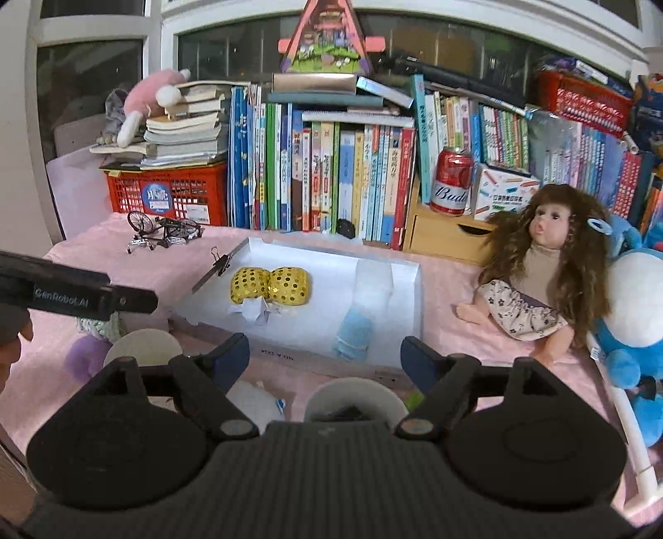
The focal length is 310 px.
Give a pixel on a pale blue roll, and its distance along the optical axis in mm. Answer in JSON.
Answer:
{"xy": [352, 334], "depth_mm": 352}

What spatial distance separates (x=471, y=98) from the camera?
458 millimetres

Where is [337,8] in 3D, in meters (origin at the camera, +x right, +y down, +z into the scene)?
(0.017, -0.507, 0.456)

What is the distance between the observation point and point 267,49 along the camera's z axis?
697 millimetres

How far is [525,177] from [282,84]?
47.4 centimetres

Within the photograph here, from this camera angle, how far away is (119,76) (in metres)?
0.585

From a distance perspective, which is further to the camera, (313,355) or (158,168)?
(158,168)

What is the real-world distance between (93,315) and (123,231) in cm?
57.7

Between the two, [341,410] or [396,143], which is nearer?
[341,410]

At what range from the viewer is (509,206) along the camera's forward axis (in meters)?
0.478

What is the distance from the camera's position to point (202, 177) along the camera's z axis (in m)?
0.567

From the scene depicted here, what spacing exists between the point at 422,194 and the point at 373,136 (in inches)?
5.52

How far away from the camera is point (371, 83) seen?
463 millimetres

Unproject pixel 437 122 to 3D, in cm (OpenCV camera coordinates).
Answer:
(19.9, -26.0, 49.6)

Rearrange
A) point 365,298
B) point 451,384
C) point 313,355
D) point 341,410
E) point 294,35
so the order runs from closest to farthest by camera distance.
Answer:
point 451,384, point 341,410, point 313,355, point 365,298, point 294,35

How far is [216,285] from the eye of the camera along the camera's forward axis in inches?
16.99

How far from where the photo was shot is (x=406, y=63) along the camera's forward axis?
47.2cm

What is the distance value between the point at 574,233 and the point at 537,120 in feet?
0.787
